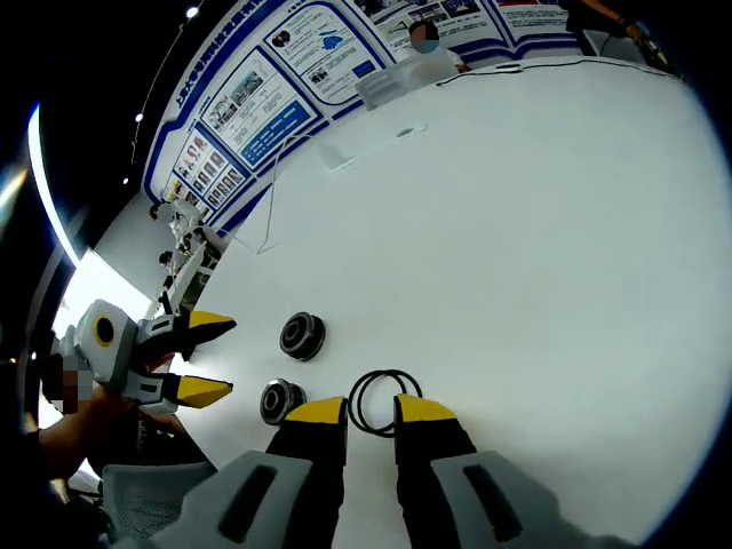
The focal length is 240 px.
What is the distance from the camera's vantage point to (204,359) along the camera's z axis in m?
0.34

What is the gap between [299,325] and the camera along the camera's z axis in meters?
0.20

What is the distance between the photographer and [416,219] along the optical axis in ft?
0.75

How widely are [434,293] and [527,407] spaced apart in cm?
10.1

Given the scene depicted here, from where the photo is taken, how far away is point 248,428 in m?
0.19

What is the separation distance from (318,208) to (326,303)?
0.759 ft

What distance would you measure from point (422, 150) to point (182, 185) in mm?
3744

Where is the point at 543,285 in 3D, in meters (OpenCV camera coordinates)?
(0.107, 0.001, 0.122)

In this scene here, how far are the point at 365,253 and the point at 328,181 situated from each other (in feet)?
0.98

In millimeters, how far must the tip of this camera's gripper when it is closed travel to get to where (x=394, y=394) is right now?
19

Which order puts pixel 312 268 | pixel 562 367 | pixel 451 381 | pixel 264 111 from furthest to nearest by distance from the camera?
1. pixel 264 111
2. pixel 312 268
3. pixel 451 381
4. pixel 562 367

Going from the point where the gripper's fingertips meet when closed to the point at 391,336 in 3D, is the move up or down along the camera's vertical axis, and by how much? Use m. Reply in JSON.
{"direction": "up", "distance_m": 0.024}

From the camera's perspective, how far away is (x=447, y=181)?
0.24m

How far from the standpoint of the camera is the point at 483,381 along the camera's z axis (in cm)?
11.5

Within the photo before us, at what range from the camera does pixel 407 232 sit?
0.739 ft

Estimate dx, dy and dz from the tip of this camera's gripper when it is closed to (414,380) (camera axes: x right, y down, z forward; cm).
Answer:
(2.3, -0.3, 1.2)

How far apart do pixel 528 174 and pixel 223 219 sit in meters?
3.72

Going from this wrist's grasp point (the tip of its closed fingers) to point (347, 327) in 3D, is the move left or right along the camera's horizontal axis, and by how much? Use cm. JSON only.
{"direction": "left", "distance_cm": 2.3}

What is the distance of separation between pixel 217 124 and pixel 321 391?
2.94 meters

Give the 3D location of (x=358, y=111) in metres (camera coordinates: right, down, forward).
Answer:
(-0.108, -1.527, 1.760)

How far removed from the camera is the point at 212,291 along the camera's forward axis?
542mm

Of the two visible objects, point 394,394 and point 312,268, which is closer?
point 394,394

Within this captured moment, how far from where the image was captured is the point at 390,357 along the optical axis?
6.22 inches

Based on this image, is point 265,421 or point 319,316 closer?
point 265,421

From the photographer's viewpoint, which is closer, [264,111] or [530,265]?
[530,265]

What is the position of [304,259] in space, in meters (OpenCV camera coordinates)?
(-0.088, -0.033, 0.313)

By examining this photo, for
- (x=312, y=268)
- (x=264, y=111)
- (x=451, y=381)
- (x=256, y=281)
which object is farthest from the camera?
(x=264, y=111)
